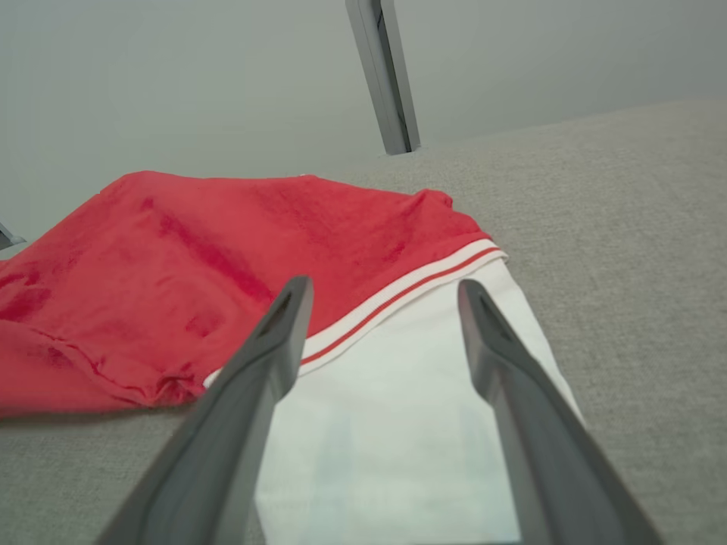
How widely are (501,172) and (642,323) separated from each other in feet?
0.52

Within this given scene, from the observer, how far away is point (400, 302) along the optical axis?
7.10 inches

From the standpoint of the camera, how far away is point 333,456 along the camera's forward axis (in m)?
0.14

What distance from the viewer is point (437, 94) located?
0.58m

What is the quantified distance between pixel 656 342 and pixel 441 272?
0.312ft

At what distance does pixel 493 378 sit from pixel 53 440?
0.23 m

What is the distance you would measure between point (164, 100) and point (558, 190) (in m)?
0.68

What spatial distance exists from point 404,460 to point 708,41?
69.0cm

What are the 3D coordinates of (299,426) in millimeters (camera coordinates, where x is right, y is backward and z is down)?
(-25, -147, 60)

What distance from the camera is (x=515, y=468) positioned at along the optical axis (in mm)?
66

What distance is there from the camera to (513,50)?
1.712ft

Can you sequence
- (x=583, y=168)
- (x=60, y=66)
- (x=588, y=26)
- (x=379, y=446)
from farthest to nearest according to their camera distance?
(x=60, y=66) → (x=588, y=26) → (x=583, y=168) → (x=379, y=446)

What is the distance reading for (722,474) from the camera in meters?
0.10

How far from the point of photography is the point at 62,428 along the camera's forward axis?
0.644 ft

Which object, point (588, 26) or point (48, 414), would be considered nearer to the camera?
point (48, 414)

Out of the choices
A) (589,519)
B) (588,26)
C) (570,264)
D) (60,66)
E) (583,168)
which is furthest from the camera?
(60,66)

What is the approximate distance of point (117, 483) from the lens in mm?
164

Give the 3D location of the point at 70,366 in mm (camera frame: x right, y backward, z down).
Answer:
(-148, -195, 48)

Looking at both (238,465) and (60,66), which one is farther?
(60,66)

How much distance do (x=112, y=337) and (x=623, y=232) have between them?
0.936 ft

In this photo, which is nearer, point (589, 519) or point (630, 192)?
point (589, 519)

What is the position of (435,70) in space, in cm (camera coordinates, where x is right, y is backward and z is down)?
(11.1, -55.9, -31.2)

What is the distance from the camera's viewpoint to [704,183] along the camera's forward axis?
0.20m
